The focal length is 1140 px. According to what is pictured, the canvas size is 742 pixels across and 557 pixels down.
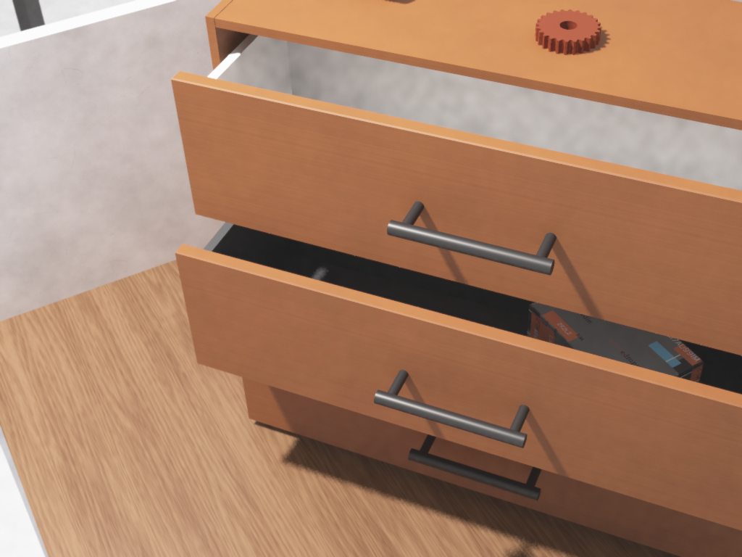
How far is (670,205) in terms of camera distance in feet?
2.377

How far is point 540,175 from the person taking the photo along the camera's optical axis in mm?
752

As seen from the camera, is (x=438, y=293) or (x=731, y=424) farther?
(x=438, y=293)

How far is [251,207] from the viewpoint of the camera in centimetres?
88.6

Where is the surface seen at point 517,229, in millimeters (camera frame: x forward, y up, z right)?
(790, 34, 102)

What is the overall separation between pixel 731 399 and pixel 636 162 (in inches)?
8.90

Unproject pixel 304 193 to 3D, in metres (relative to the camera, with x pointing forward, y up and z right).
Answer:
(0.852, 0.064, -0.050)

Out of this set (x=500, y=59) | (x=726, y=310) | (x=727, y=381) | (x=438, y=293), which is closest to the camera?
(x=726, y=310)

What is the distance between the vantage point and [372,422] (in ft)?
3.427

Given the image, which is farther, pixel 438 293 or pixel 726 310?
pixel 438 293

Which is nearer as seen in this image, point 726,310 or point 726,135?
point 726,310

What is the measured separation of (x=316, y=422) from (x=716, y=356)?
372 millimetres

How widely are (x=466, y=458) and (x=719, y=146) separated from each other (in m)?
0.354

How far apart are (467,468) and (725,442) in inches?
10.12

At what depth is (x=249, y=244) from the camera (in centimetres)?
100.3

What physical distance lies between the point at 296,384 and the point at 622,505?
0.298 metres

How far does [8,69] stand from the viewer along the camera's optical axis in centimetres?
108.6

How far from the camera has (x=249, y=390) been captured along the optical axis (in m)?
1.092

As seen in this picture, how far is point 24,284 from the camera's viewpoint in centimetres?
124.1

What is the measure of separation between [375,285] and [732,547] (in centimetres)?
38.3

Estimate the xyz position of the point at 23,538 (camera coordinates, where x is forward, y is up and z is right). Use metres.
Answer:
(2.075, -0.475, -0.635)

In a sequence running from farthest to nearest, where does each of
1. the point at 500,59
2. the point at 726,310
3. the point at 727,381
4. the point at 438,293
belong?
1. the point at 438,293
2. the point at 727,381
3. the point at 500,59
4. the point at 726,310

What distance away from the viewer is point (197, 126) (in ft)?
2.801
